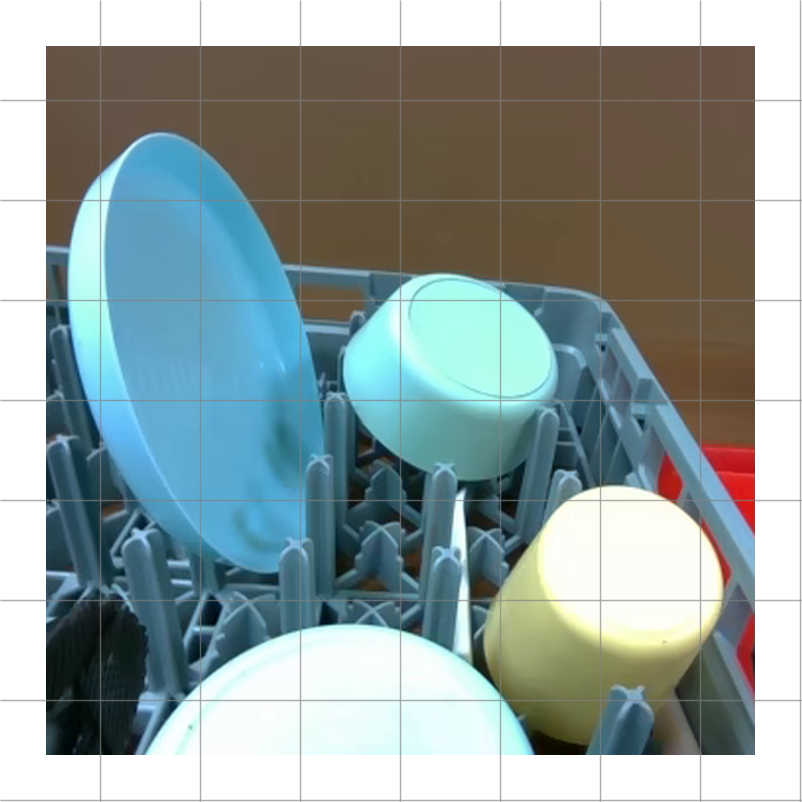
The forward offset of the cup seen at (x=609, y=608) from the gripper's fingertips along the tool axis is 7 centimetres.
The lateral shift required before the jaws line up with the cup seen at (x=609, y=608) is 5 centimetres right.
